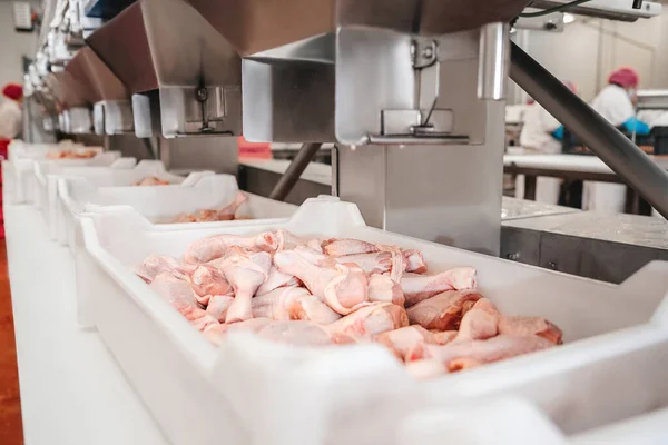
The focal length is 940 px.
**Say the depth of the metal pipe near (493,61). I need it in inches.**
47.6 inches

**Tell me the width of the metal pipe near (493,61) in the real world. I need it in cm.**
3.6 centimetres

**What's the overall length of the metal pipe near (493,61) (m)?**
0.099 metres

